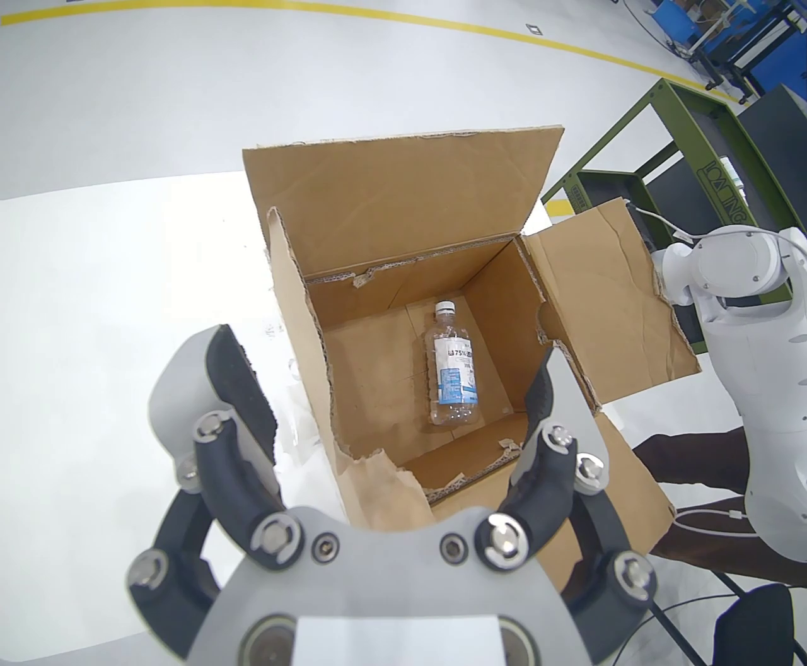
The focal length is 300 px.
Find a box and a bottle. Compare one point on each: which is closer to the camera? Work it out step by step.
Box: at (376, 229), depth: about 28.4 cm
Bottle: at (452, 382), depth: about 38.8 cm
Depths: 28.4 < 38.8
Closer: box
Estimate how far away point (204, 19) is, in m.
1.30
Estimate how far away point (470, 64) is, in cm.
175.1
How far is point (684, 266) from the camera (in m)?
0.34
